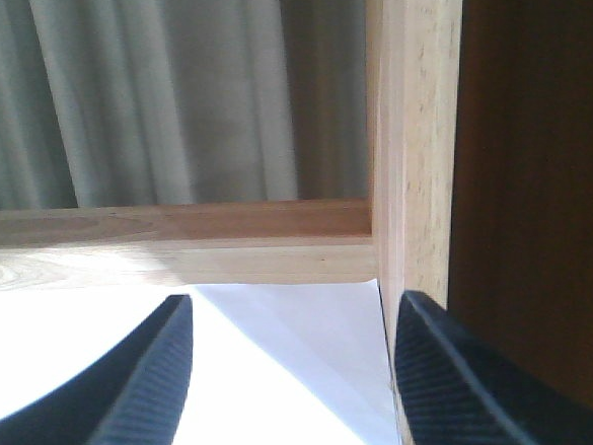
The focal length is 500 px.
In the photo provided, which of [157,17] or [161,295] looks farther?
[157,17]

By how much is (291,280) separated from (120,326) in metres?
0.126

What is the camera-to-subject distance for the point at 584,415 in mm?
71

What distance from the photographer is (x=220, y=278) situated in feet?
1.234

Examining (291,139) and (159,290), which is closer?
(159,290)

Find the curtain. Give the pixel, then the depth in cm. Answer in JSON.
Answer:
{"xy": [153, 89], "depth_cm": 58.7}

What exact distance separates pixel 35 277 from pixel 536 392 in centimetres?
38.7

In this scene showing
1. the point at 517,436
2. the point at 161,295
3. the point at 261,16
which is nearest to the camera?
the point at 517,436

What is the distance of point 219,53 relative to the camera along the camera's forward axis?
22.25 inches

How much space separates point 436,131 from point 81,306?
293 millimetres

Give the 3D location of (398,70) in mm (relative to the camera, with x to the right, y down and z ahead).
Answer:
(36, -54, 176)

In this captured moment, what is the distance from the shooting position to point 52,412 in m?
0.070

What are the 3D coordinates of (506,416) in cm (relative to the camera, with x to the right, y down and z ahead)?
(2.9, 2.6, 7.0)

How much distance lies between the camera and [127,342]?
9.0 cm

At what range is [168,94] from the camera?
1.928 feet

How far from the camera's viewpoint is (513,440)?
0.211 ft

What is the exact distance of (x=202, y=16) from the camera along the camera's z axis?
0.559 metres

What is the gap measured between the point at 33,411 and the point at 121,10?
590mm
